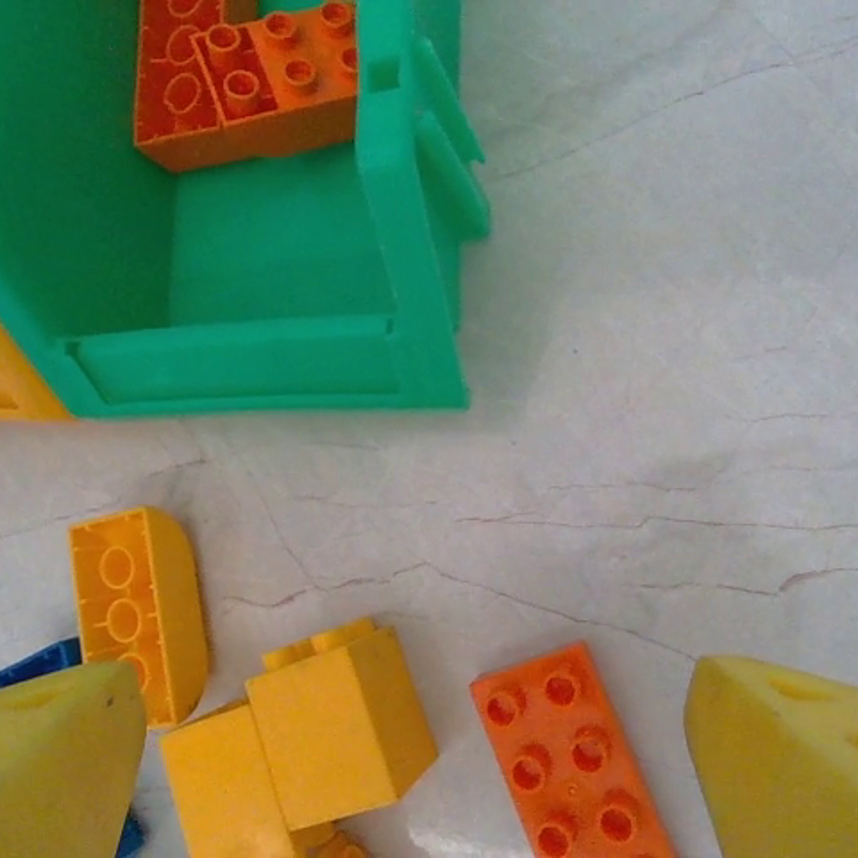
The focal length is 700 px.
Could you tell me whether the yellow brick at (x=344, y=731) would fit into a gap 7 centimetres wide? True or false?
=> True
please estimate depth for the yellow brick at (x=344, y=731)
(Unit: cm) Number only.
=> 17.0
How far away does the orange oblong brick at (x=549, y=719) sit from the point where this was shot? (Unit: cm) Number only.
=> 17.5
